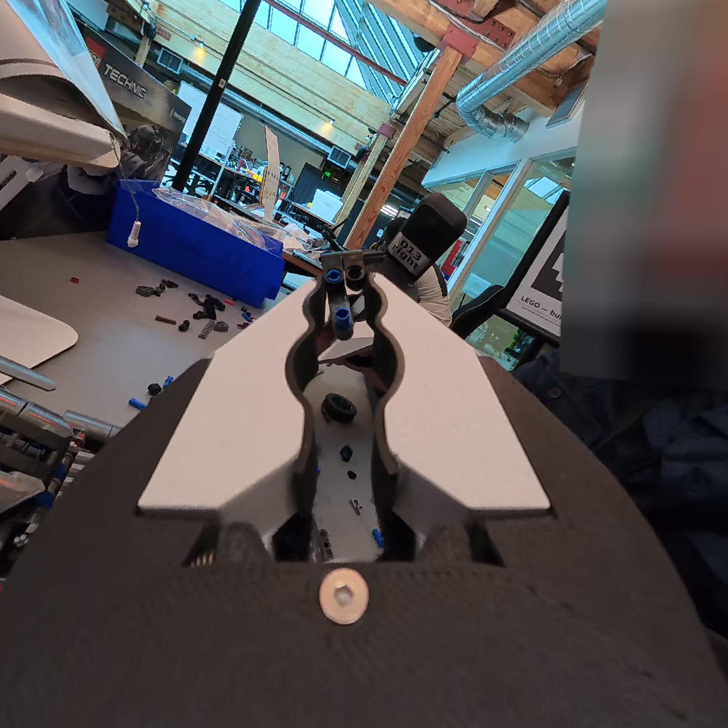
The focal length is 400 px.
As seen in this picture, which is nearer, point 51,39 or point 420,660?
point 420,660

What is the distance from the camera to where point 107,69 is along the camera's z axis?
0.443 meters

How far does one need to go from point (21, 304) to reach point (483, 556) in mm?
446

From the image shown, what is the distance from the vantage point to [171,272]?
63.6 cm

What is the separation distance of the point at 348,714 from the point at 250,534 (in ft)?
0.081

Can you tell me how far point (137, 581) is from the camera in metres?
0.057

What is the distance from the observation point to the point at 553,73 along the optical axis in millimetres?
3780

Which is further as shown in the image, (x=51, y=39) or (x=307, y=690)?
(x=51, y=39)

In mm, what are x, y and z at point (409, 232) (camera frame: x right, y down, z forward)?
(41, -123, 352)

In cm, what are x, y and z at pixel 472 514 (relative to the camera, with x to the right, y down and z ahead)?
(1.7, 2.3, 6.6)

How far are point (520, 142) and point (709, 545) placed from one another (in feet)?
17.178

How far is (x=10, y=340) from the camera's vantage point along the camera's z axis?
302 mm

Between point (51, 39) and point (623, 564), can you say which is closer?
point (623, 564)

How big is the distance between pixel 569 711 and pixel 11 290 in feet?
1.618

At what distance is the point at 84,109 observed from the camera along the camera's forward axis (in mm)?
269

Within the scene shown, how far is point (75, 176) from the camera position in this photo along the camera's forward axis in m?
0.494

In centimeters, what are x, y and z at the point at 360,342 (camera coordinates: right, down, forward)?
(-0.4, -1.9, 30.1)

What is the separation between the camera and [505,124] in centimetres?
442.0

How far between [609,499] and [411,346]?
0.048 meters

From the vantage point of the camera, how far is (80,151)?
0.270 meters

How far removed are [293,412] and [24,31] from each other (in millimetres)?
292
